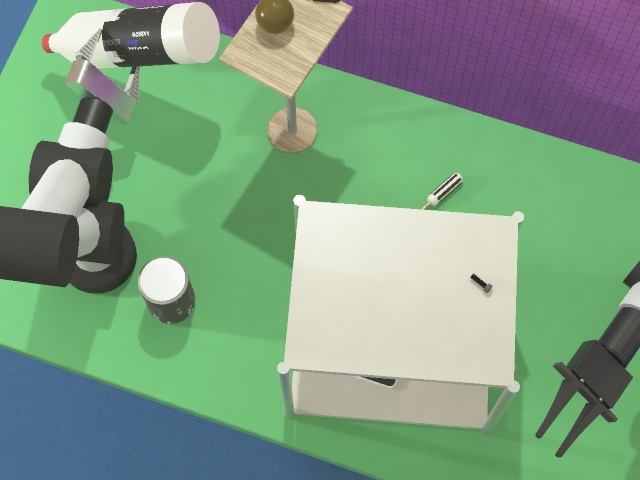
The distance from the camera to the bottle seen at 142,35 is 1.73 meters.
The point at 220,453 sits 2.48 meters from the camera.
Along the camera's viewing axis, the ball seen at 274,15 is 1.58 meters out.
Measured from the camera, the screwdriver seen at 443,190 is 1.87 meters away.
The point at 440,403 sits 1.75 meters from the camera.
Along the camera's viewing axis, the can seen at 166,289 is 1.71 meters out.
